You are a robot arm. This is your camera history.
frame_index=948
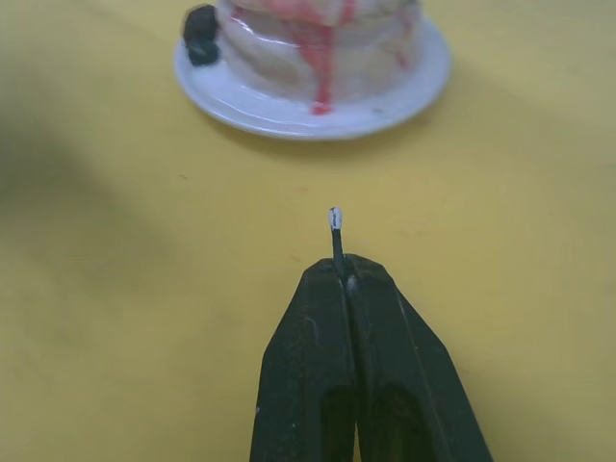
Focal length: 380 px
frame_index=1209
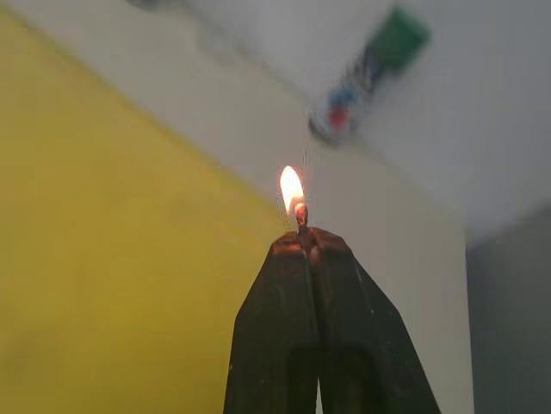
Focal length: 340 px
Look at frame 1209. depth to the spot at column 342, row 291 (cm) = 7
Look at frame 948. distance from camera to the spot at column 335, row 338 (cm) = 7
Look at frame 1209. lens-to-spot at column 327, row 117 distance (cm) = 51
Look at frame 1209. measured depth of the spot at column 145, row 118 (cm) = 34
